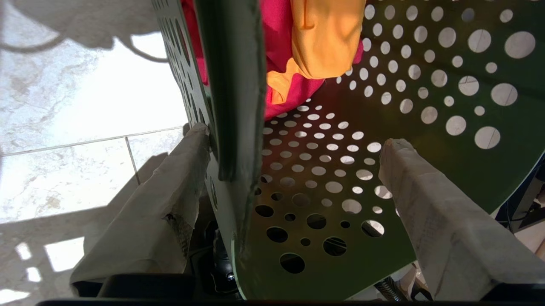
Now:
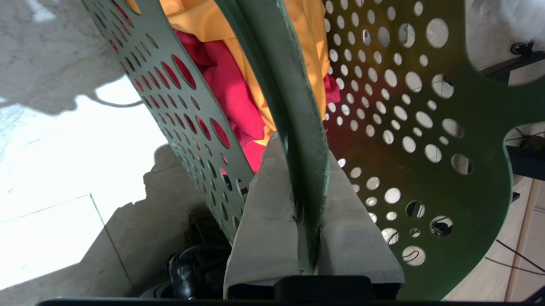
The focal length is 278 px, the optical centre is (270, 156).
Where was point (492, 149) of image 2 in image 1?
moved
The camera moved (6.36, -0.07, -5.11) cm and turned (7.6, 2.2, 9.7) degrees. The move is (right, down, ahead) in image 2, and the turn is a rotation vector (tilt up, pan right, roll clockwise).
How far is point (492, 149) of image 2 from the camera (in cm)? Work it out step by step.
Same point in image 1: it moved, so can't triangulate
Depth: about 16.7 cm
